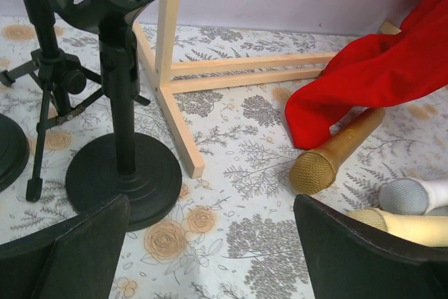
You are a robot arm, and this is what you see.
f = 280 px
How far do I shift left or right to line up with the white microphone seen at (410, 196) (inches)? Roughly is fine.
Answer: right: 9 inches
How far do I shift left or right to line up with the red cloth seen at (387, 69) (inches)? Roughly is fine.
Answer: right: 9 inches
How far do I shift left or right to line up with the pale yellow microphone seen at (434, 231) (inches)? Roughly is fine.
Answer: right: 9 inches
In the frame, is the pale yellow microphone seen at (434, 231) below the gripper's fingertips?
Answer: yes
